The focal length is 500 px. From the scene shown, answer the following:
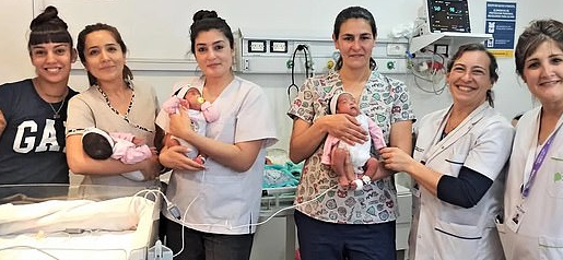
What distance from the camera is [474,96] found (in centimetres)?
155

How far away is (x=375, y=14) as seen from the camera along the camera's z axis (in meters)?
2.96

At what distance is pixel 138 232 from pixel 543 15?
3031 mm

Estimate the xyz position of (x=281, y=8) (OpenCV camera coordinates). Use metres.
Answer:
(0.00, -0.69, 2.80)

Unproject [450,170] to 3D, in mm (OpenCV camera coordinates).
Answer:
(519, 125, 1524)

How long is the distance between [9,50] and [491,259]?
2.30 metres

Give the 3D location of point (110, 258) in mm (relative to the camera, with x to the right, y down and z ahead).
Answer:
(-349, 263, 1033)

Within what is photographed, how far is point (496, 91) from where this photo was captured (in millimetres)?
3218

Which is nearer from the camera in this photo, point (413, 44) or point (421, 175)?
point (421, 175)

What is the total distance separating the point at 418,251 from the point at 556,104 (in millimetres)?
609

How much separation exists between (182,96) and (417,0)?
6.14ft

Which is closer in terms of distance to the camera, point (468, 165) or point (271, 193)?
point (468, 165)

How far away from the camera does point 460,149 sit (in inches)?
60.2

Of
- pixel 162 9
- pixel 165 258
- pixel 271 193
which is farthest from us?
pixel 162 9

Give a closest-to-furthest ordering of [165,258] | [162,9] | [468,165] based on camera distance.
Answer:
[165,258] < [468,165] < [162,9]

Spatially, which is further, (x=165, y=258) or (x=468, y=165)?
(x=468, y=165)

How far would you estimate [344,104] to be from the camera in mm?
1610

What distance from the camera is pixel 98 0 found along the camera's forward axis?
2.52m

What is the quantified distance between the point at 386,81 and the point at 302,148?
1.23 ft

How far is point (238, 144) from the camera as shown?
165 cm

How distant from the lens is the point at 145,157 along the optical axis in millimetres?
1674

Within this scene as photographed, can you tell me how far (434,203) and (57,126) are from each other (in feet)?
4.24

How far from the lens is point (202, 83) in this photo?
1.77 metres
